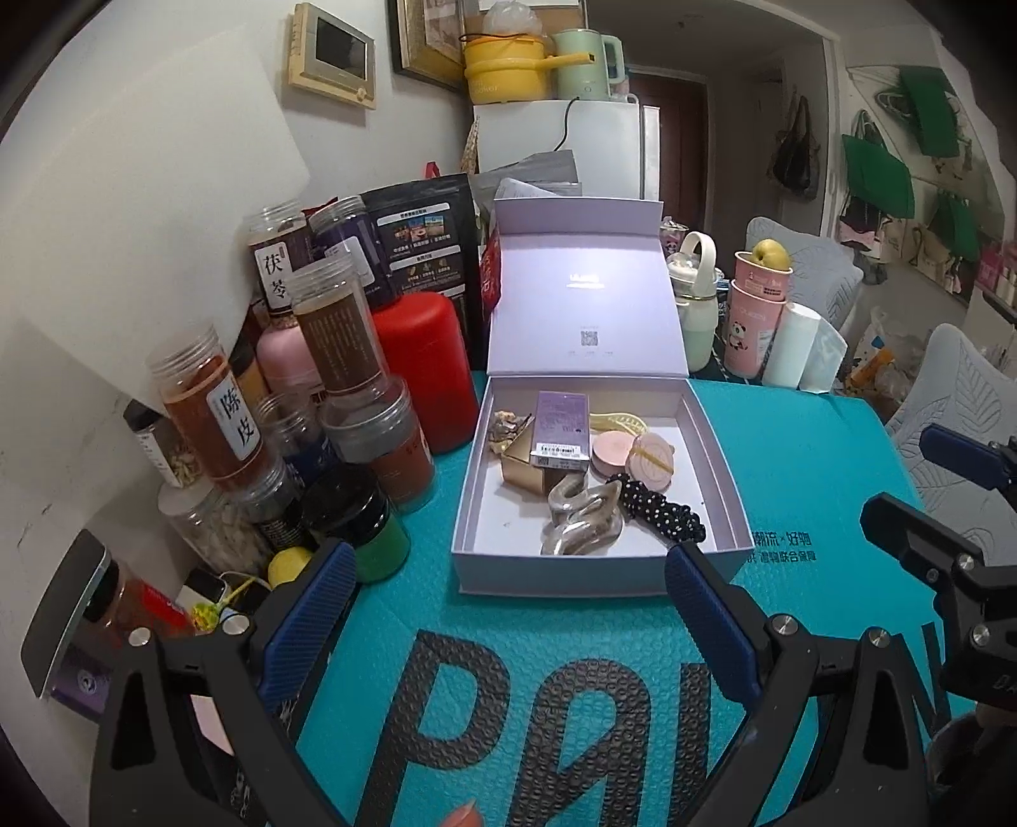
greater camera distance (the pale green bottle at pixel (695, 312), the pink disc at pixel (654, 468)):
pale green bottle
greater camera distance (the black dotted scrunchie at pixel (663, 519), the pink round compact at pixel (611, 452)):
pink round compact
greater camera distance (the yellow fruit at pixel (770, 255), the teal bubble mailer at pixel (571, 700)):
yellow fruit
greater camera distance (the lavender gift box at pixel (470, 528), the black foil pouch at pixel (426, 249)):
black foil pouch
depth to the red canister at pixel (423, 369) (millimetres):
349
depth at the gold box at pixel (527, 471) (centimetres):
34.2
